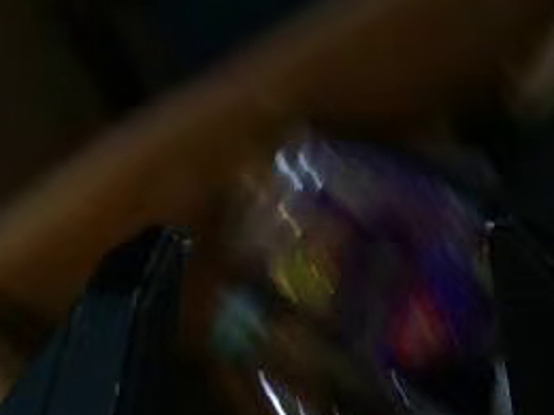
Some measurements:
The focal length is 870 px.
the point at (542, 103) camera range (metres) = 0.34
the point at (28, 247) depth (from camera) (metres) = 0.27
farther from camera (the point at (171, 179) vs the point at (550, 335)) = point at (171, 179)
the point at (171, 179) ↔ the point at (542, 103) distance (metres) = 0.15
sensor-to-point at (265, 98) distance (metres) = 0.29
